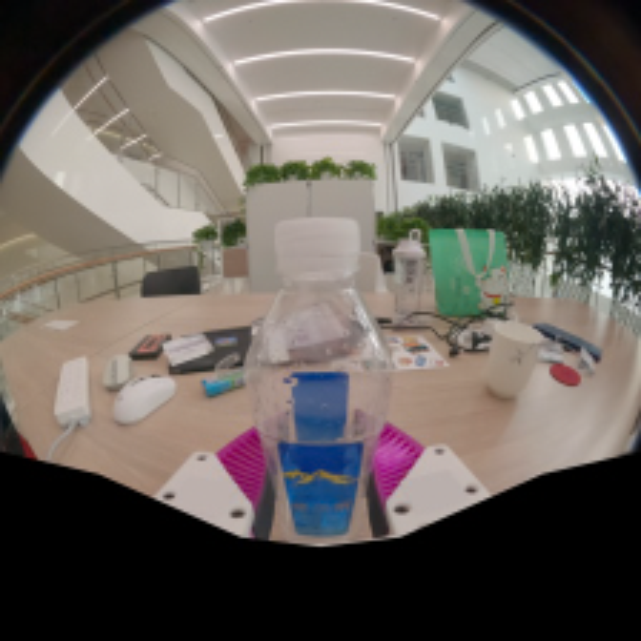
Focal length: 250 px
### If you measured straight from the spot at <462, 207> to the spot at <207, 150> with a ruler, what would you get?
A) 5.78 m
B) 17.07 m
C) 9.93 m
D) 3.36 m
A

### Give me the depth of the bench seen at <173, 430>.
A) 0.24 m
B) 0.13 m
A

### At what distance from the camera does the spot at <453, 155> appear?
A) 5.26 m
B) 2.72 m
A

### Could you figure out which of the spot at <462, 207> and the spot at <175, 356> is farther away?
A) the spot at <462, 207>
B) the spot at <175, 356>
A

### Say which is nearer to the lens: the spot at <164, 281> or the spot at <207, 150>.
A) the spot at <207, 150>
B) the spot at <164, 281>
B

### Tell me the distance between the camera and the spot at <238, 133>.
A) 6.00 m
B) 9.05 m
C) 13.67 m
A

